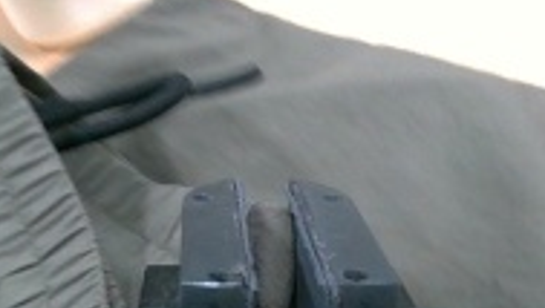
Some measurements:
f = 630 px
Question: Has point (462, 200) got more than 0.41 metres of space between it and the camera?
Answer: No

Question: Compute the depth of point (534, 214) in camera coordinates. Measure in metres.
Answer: Around 0.179 metres

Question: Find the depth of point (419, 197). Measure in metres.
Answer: Around 0.195 metres

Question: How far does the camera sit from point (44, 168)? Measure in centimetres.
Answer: Around 16.8 centimetres

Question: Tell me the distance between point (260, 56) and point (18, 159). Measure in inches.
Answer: Around 5.0 inches

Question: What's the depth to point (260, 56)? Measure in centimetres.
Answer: Around 27.0 centimetres

